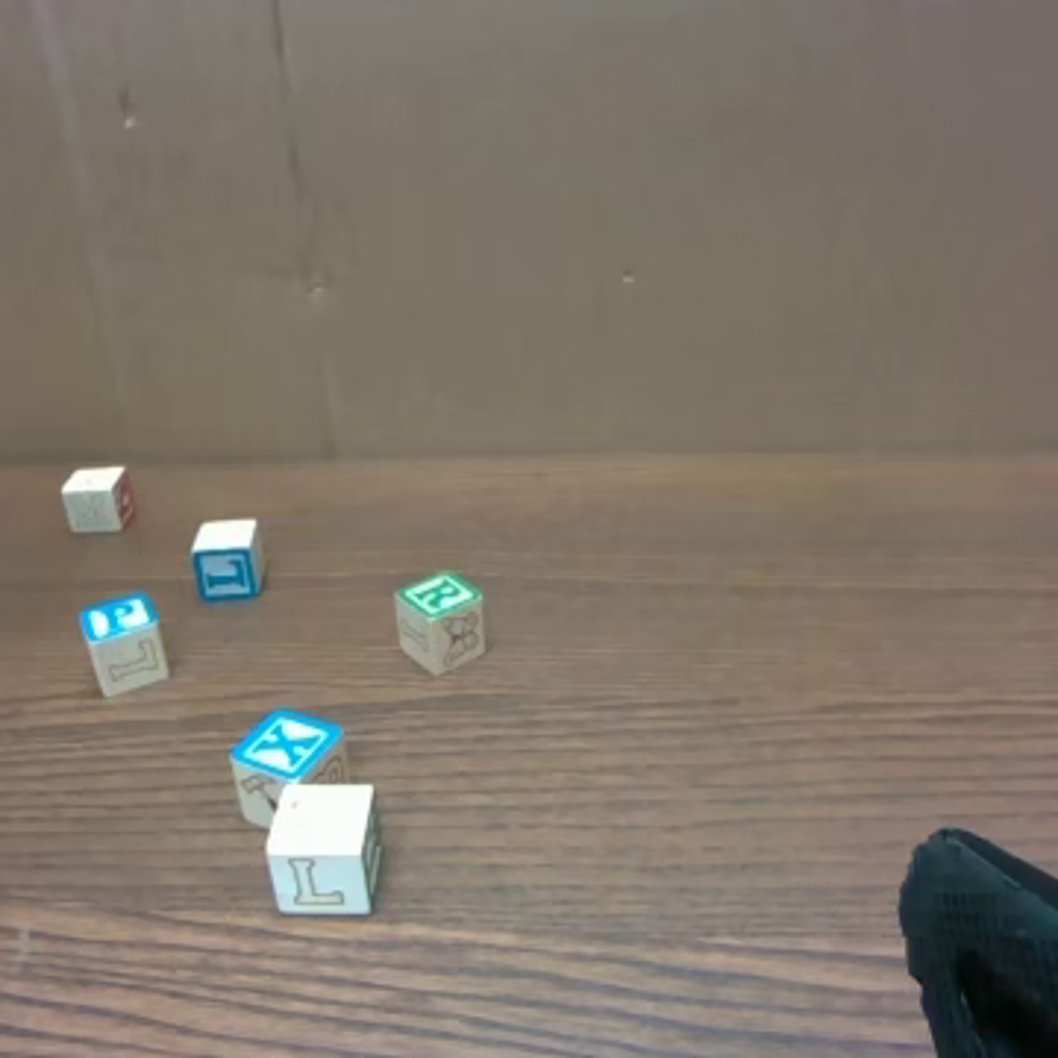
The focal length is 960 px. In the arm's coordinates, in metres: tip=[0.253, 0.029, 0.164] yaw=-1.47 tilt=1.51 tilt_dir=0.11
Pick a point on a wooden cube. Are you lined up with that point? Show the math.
Wooden cube: at (324, 833)
Going straight down, the gripper lands: below the image
Gap right in the image ≈ -0.050 m
Gap up in the image ≈ 0.150 m
Image right, in the arm's axes = (cos(yaw), sin(yaw)) = (cos(-1.47), sin(-1.47)) = (0.101, -0.995)
Image up, in the arm's axes = (-sin(yaw), cos(yaw)) = (0.995, 0.101)
Move = gap right * image right + gap up * image up = -0.050 * (0.101, -0.995) + 0.150 * (0.995, 0.101) = (0.144, 0.065) m
New position = tip + move = (0.253, 0.029) + (0.144, 0.065) = (0.397, 0.094) m
Distance to move = sqrt(0.144^2 + 0.065^2) = 0.158 m
Lined up (within 0.02 m)? 0.158 >= 0.02, so no
